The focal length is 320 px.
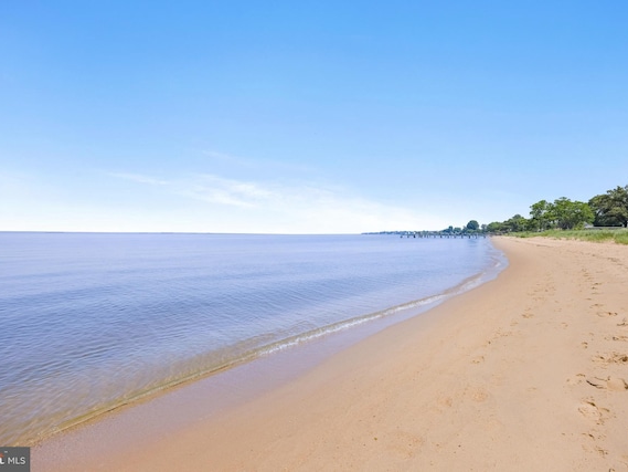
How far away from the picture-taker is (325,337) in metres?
10.3

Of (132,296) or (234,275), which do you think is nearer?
(132,296)

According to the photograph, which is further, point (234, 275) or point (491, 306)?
point (234, 275)

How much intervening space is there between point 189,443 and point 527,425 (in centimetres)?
478

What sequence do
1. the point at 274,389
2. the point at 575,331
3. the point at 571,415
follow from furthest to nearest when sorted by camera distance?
the point at 575,331 > the point at 274,389 > the point at 571,415

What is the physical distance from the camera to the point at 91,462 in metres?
4.44

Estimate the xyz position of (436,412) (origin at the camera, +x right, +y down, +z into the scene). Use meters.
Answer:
(1.84, 2.68, 4.83)

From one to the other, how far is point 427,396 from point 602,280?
48.6 ft

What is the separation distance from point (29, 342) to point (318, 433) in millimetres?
10887

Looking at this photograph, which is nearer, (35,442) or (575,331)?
(35,442)

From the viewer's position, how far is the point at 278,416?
5.41m

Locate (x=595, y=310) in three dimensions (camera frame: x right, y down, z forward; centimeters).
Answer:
(856, 227, 985)

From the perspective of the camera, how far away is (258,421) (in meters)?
5.25

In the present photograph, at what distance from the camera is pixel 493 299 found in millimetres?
14270

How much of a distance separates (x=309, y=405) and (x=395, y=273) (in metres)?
22.4

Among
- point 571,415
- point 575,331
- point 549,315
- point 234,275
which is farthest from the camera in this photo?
point 234,275

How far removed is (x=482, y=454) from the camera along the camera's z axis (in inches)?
148

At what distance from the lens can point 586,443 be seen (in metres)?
3.80

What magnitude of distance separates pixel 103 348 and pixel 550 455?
35.7ft

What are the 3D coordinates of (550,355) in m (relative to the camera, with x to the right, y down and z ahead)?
(4.86, 2.47, 6.65)

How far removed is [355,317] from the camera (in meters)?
12.8

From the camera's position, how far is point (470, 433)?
4186 mm

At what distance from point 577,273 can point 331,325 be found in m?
15.9
